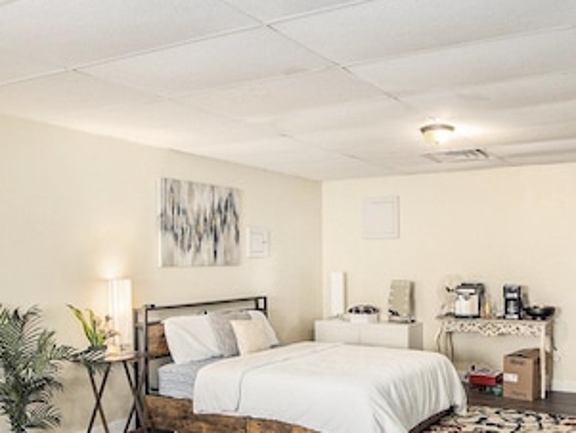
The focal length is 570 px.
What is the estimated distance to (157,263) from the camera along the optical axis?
5546 millimetres

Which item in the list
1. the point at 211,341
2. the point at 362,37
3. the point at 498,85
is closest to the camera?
the point at 362,37

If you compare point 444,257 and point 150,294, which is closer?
point 150,294

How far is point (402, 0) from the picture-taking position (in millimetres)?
2367

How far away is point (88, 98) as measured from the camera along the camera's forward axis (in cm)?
402

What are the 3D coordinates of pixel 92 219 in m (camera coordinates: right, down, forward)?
(-1.57, 0.05, 5.07)

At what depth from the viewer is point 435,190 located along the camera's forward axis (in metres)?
6.80

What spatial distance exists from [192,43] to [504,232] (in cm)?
455

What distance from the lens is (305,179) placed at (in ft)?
24.6

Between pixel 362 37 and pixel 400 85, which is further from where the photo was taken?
pixel 400 85

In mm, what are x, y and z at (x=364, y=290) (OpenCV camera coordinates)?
(1033, 979, 7340)

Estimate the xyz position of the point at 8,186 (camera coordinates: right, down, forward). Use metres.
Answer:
(-1.97, -0.19, 4.54)

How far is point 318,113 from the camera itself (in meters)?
4.19

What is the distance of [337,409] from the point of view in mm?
4030

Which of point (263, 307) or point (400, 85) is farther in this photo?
point (263, 307)

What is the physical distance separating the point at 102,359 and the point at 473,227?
4.22 m

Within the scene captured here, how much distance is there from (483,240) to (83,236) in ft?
13.8

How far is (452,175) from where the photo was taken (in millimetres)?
6669

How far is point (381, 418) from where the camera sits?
392cm

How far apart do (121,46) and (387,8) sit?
4.52ft

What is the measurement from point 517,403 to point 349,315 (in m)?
2.39

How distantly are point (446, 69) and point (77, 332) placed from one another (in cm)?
357

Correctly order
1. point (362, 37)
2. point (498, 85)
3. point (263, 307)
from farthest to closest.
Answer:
point (263, 307)
point (498, 85)
point (362, 37)
